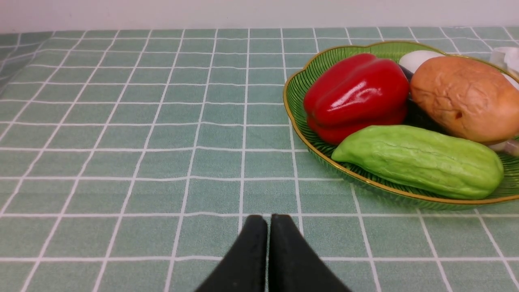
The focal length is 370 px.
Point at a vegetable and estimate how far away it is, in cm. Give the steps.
Position in the image: (424, 159)
Edge pixels: (412, 186), (427, 130)
Apparent span = √((427 - 412)² + (186 - 130)²) = 58 px
Physical span ≈ 4.8 cm
Depth = focal length · physical span / apparent span = 370 · 4.8 / 58 = 30.6 cm
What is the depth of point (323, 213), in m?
0.300
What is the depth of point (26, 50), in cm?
52.1
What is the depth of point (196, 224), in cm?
29.1
